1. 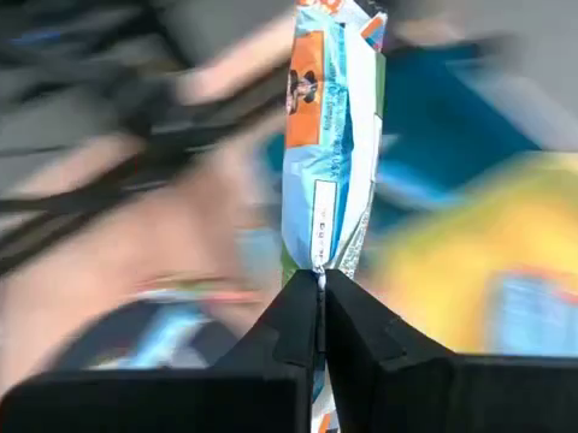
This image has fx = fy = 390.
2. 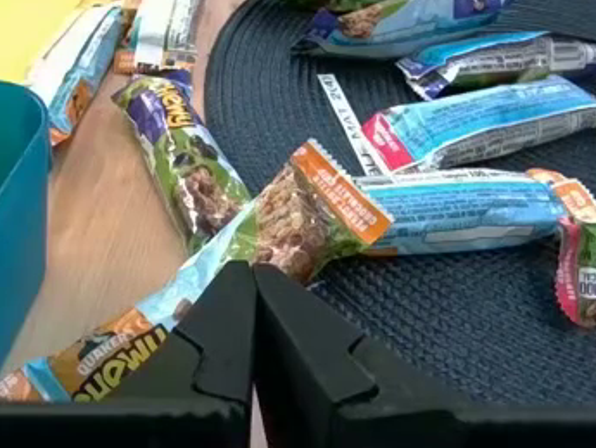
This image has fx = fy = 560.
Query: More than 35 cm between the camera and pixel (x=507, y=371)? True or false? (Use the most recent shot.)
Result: False
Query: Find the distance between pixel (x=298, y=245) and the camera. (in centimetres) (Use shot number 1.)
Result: It's roughly 10.5 cm from the lens.
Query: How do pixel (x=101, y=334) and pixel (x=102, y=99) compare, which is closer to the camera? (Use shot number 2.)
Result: Closer: pixel (x=101, y=334)
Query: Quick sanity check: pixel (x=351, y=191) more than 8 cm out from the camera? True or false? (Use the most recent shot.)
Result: True
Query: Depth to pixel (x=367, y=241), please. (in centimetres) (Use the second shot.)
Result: Close to 19.9 cm.
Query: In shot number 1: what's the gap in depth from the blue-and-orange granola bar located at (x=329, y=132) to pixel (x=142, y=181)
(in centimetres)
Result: My estimate is 47.1 cm.
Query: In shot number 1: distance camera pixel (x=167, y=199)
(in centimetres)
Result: Its depth is about 56.0 cm.
